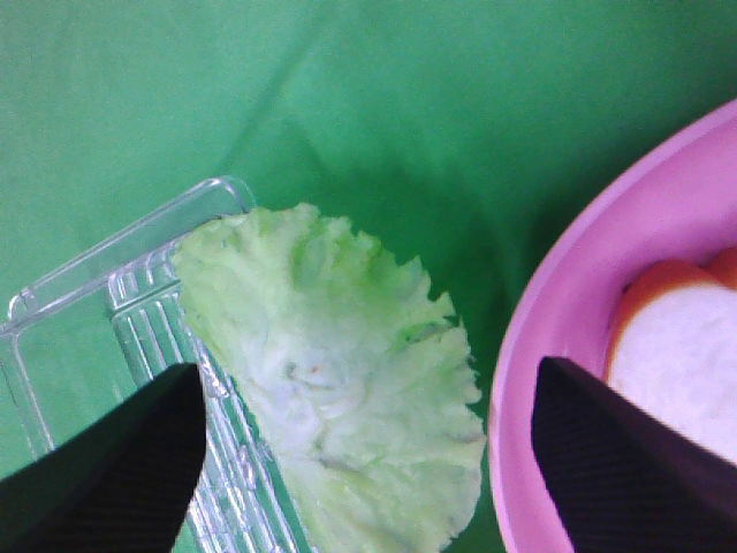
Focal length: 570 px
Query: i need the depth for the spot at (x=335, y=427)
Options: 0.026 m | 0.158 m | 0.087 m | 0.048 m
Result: 0.158 m
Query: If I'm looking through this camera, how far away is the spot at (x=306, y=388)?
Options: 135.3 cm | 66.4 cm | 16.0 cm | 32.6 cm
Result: 16.0 cm
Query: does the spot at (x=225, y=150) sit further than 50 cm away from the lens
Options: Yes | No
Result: No
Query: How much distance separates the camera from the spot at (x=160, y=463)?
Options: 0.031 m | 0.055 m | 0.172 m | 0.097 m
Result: 0.097 m
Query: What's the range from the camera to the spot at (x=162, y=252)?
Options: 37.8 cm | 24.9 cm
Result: 24.9 cm
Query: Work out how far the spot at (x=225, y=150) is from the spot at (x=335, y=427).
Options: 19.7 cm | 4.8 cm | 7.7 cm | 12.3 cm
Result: 12.3 cm
